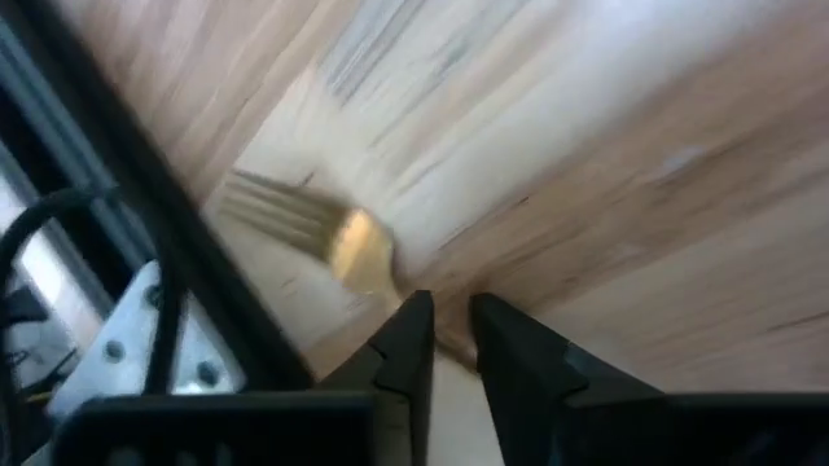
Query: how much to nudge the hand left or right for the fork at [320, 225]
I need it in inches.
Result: 1.4 inches to the left
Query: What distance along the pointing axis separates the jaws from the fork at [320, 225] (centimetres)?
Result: 1.0 centimetres
